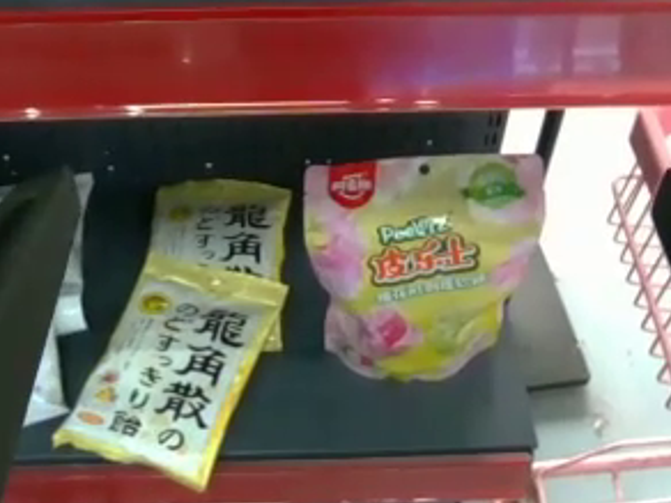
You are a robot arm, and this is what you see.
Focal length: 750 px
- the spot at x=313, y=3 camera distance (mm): 269
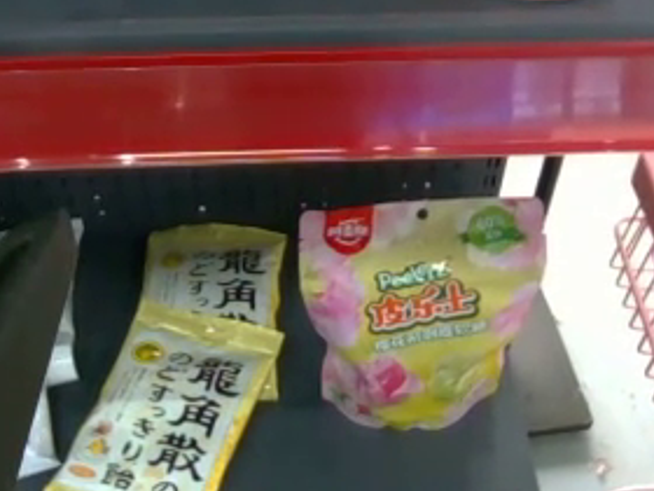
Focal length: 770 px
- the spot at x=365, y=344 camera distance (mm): 583
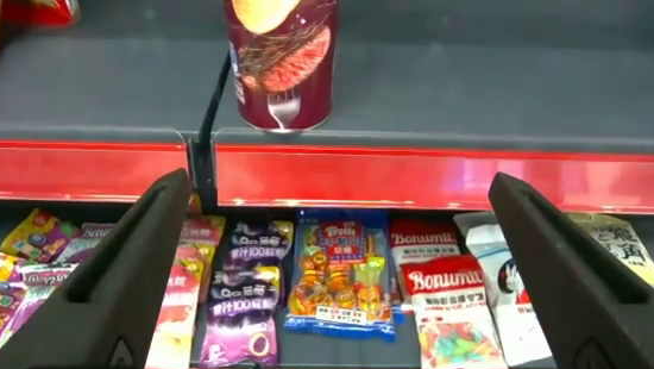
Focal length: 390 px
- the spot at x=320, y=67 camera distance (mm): 224
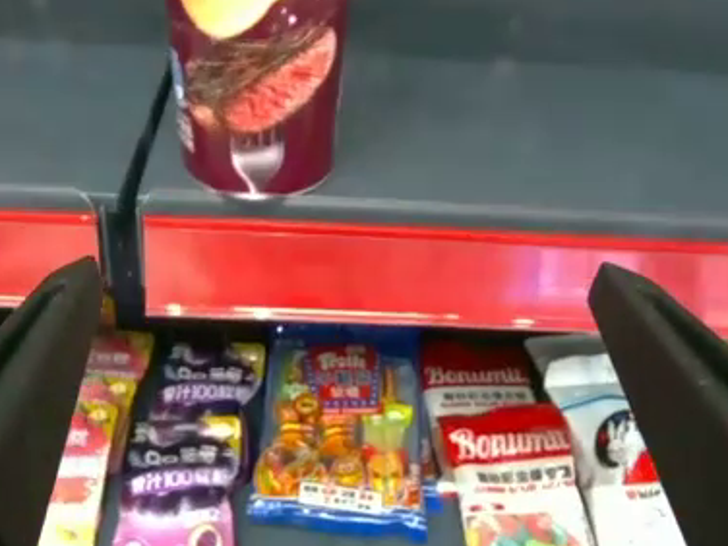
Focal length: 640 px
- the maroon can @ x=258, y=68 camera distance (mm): 210
